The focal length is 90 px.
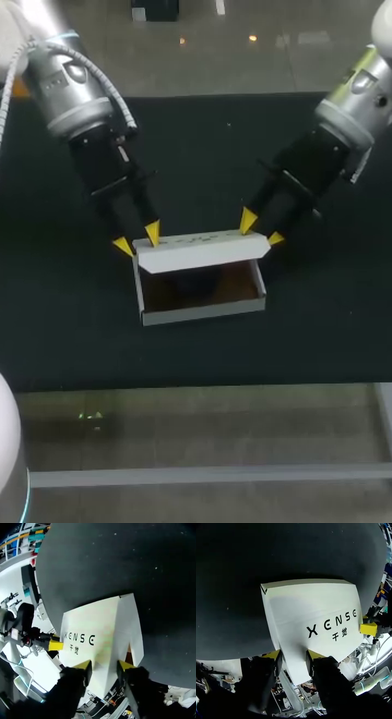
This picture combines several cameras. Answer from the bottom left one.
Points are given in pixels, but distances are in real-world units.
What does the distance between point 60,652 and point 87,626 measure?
0.141 m

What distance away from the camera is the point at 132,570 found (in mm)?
109

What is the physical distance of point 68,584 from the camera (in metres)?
0.240

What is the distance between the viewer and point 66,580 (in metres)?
0.241

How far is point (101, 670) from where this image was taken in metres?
0.095

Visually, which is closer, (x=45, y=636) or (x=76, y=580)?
(x=76, y=580)

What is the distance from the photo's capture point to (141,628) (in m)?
0.144

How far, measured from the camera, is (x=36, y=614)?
97.18 inches

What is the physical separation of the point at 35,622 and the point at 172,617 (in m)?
3.319

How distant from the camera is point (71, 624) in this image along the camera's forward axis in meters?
0.193

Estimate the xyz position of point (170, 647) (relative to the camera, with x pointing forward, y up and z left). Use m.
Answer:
(0.111, -0.047, -0.134)

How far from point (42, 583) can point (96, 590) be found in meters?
0.501

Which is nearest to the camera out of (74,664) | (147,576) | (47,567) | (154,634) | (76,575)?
(147,576)

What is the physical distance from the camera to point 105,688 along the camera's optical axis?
0.088 metres

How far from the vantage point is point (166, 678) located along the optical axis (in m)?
0.134

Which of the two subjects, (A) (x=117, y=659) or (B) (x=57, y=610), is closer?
(A) (x=117, y=659)

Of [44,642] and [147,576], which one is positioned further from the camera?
[44,642]

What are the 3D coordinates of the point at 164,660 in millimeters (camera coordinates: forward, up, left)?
(128, -83, -143)

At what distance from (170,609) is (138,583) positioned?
6.2 cm

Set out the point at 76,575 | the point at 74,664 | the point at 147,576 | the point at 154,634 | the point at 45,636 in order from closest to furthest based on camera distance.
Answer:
the point at 147,576 < the point at 154,634 < the point at 74,664 < the point at 76,575 < the point at 45,636

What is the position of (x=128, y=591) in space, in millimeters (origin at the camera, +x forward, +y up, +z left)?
(132, 50, -50)

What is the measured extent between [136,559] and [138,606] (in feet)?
0.261

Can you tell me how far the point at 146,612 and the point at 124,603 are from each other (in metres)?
0.050
